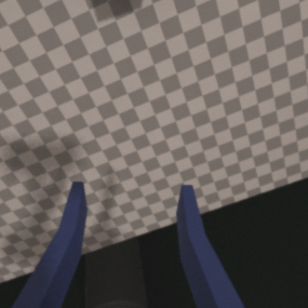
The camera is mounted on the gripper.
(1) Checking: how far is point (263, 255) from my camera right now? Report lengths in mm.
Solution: 567
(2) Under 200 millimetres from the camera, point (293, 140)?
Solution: no
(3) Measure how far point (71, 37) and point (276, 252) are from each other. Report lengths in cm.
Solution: 49.0
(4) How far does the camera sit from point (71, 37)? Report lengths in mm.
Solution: 238
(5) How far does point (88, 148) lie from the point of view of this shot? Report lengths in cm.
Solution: 30.2
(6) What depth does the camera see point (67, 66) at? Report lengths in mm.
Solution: 251
